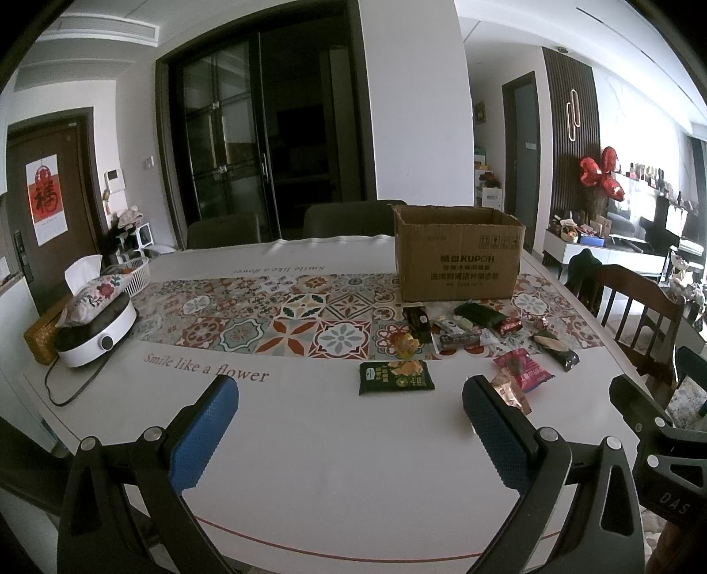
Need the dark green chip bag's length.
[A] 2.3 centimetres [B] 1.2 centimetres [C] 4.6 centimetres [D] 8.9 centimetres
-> [D] 8.9 centimetres
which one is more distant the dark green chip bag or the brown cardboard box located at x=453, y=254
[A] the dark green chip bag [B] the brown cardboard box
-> [B] the brown cardboard box
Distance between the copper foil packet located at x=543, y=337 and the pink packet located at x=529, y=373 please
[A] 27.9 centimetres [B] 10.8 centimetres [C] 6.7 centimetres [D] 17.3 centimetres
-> [B] 10.8 centimetres
